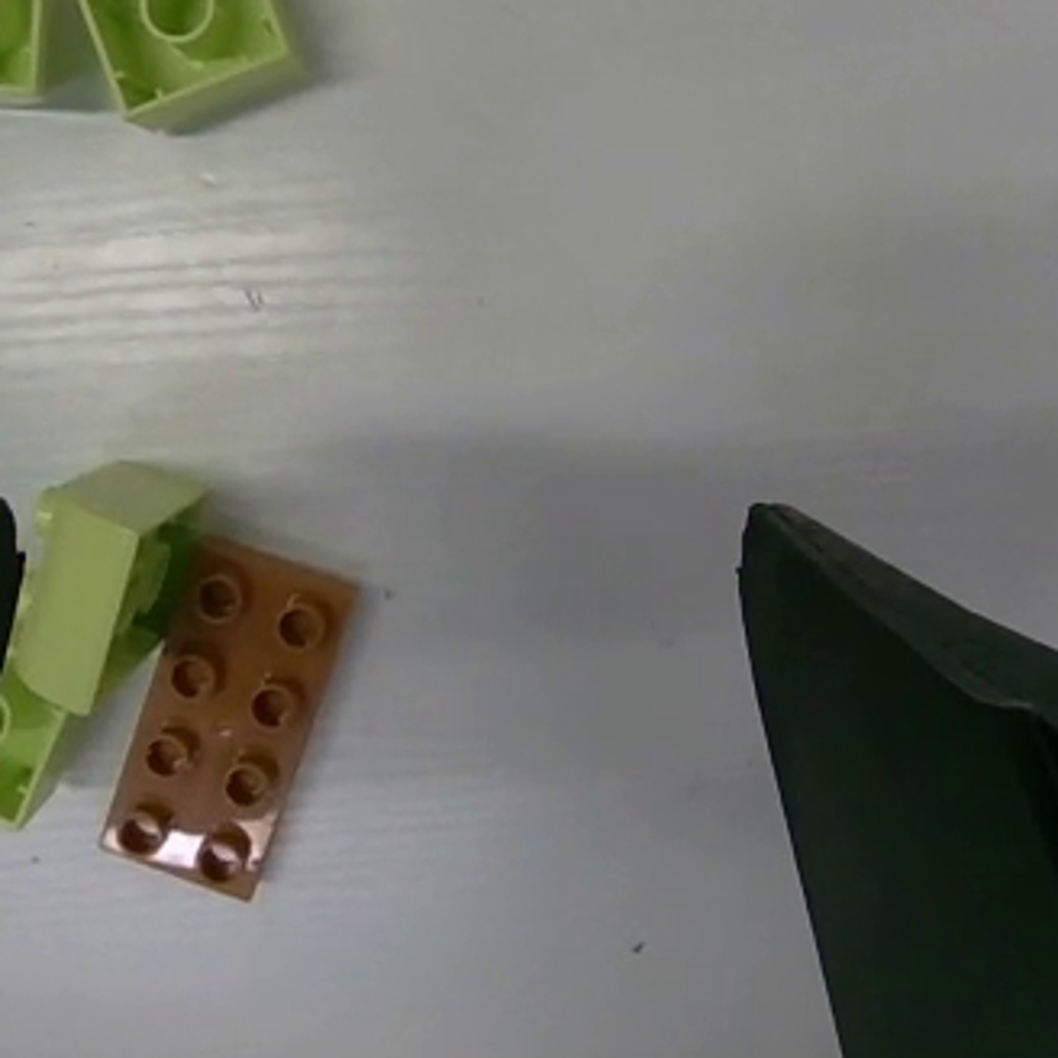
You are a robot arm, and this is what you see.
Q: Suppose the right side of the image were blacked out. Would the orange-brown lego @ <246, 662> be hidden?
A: no
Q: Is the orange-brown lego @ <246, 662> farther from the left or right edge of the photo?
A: right
